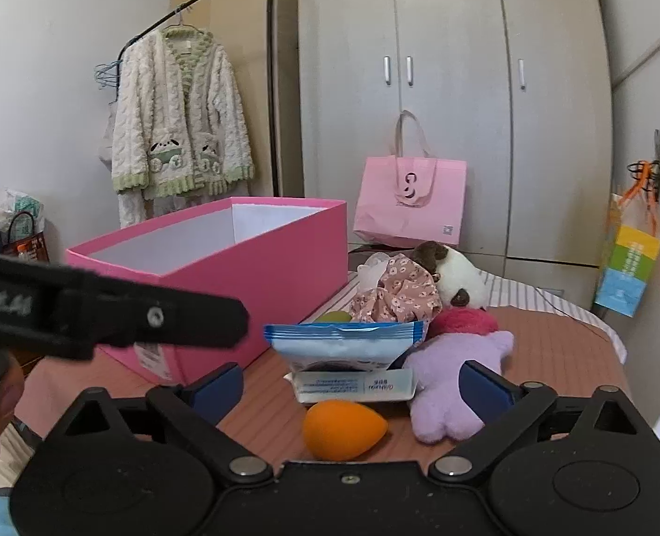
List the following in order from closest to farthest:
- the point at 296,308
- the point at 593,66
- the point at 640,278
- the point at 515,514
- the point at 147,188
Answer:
the point at 515,514, the point at 296,308, the point at 640,278, the point at 593,66, the point at 147,188

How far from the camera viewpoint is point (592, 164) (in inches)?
31.99

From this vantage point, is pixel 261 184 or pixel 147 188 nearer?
pixel 147 188

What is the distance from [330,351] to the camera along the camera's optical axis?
18.7 centimetres

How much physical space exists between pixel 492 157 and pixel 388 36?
51.5 cm

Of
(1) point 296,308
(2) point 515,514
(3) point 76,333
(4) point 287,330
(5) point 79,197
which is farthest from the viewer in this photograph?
(5) point 79,197

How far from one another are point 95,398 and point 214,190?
4.153ft

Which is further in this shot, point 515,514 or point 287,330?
point 287,330

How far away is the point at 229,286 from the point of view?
264 mm

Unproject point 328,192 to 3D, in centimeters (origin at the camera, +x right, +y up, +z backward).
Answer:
(-0.7, 25.9, -118.5)

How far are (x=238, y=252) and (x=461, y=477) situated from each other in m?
0.244

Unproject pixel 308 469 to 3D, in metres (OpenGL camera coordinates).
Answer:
(-0.004, -0.037, -0.056)

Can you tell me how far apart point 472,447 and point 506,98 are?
3.595ft

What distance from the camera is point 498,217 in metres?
0.993

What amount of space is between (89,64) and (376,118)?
55.13 inches

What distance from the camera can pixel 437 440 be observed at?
0.643ft

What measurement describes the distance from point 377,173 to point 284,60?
2.270 feet

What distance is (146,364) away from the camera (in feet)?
0.839

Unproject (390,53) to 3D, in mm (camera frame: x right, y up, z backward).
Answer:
(181, 691, -952)

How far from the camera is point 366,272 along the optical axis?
14.21 inches

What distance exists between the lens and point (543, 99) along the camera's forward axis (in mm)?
817

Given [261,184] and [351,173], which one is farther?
[261,184]

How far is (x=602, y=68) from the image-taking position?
694 millimetres
